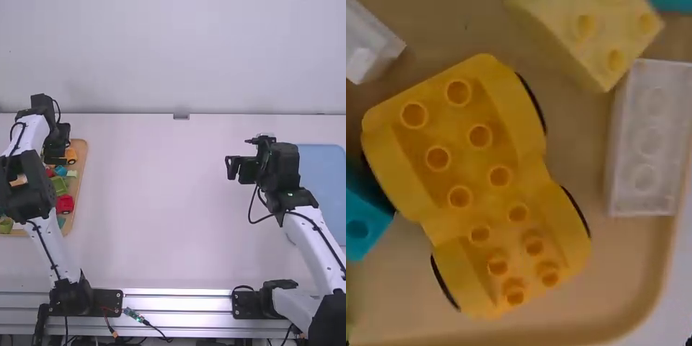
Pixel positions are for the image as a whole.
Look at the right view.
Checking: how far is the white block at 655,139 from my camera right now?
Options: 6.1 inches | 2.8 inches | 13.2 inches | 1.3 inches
6.1 inches

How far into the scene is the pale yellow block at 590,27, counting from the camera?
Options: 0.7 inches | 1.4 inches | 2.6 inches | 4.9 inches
4.9 inches

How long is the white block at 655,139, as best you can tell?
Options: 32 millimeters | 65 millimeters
65 millimeters

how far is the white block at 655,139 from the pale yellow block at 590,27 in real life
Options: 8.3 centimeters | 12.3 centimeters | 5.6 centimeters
5.6 centimeters

